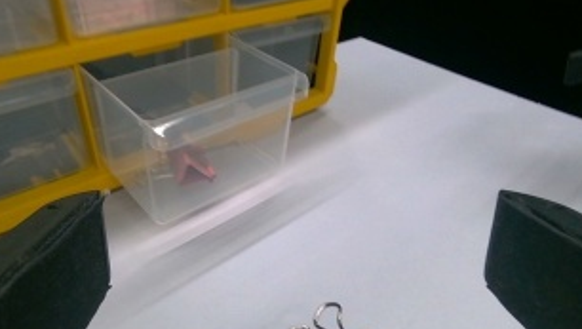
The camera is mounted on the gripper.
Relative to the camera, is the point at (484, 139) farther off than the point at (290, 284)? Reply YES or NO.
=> YES.
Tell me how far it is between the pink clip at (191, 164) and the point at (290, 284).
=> 4.0 inches.
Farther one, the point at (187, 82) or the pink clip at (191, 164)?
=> The point at (187, 82).
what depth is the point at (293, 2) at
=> 14.3 inches.
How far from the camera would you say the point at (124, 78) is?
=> 10.4 inches.
